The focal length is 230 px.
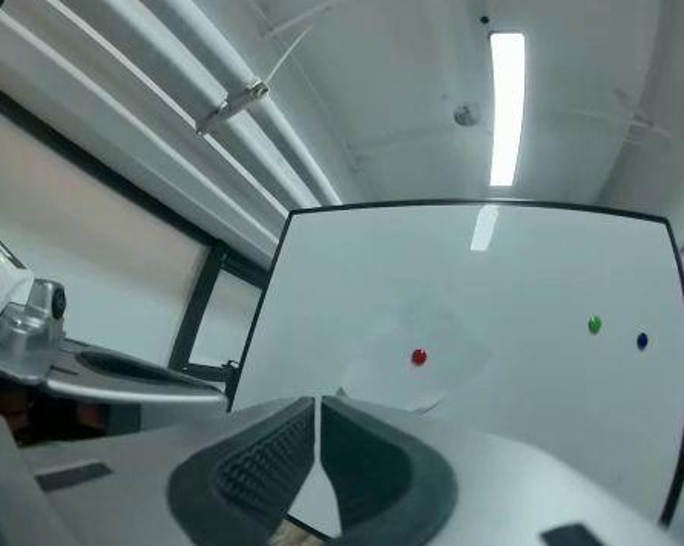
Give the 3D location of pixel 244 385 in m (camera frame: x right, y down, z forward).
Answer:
(-0.274, 0.325, 0.583)

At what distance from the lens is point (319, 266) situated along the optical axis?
25.90 inches

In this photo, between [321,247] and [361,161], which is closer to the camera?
[321,247]

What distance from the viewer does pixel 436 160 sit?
7.224 ft

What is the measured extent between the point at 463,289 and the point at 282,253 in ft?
1.75

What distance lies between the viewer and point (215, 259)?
1382mm

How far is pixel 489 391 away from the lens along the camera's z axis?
0.38m

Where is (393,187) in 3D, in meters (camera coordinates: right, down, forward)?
(0.625, -1.018, 2.690)

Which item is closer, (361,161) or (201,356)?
(201,356)

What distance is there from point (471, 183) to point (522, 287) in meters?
2.41

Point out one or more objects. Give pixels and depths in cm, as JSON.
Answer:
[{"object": "paper", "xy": [416, 373], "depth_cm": 44.9}]

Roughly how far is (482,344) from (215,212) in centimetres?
129.8

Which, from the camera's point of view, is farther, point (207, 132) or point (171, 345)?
point (171, 345)

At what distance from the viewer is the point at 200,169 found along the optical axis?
989mm

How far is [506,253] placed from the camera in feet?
1.55

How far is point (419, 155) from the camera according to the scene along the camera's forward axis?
7.230 feet

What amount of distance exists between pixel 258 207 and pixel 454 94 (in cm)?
180.1

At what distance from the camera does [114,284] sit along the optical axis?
88.6 centimetres
